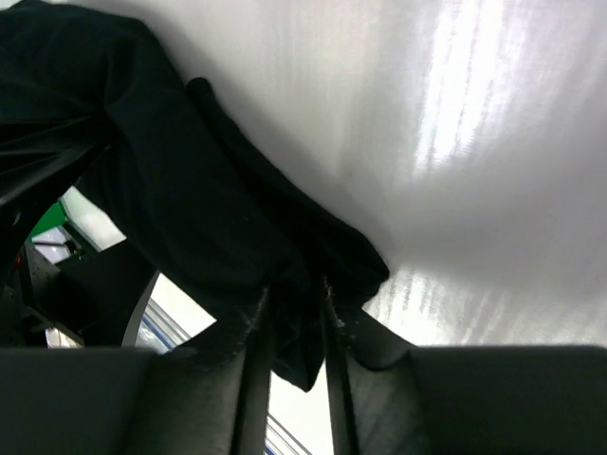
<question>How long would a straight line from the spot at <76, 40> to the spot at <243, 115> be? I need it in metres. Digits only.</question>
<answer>0.086</answer>
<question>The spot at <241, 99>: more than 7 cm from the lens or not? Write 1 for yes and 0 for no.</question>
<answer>1</answer>
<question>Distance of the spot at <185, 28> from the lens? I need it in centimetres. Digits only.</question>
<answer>16.2</answer>
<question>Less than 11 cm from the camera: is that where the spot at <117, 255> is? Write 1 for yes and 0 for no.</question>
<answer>0</answer>
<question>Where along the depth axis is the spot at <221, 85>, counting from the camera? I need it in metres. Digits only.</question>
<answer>0.162</answer>
